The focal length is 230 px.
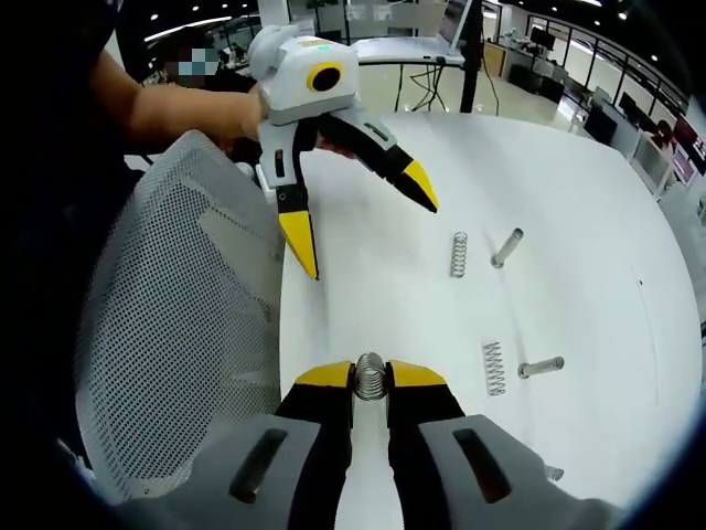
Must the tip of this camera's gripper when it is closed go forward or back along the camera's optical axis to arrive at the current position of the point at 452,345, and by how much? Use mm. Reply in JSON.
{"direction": "forward", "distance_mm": 71}

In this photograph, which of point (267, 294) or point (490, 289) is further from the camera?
point (267, 294)

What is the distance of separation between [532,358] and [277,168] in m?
0.289

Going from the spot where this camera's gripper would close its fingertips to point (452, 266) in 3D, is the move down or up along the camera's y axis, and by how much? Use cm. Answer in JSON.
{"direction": "up", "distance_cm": 5.5}

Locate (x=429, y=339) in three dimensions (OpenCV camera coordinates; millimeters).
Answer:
(62, 74, 202)

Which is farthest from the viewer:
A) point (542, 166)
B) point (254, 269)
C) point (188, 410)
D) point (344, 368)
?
point (542, 166)

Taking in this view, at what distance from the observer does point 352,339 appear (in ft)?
0.683

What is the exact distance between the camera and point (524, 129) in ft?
1.338

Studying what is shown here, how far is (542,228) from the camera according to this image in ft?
0.841

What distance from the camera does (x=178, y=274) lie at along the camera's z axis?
0.172 m

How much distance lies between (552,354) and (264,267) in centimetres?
37.8

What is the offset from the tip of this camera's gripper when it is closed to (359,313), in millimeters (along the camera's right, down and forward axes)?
(-7, -11, 96)

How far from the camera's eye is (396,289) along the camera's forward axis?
0.757ft

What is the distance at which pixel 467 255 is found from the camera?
24.4 centimetres

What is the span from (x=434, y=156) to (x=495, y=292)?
0.784 ft

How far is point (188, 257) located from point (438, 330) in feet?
0.835

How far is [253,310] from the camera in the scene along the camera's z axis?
0.275m

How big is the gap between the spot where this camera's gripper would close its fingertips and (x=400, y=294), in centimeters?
11.1

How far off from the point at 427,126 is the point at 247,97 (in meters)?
0.345

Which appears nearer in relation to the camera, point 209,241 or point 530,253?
point 209,241

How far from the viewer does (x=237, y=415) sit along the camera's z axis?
0.186 metres

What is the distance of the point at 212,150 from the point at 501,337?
0.356 m

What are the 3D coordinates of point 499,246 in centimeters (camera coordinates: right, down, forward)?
(16.3, -1.6, 24.6)

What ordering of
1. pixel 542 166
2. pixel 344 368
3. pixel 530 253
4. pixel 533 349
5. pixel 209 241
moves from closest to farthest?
pixel 344 368 → pixel 533 349 → pixel 209 241 → pixel 530 253 → pixel 542 166

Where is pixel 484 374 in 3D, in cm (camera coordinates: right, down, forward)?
(11.4, 10.7, 17.7)

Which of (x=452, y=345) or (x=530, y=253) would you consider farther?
(x=530, y=253)

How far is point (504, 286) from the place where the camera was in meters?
0.220
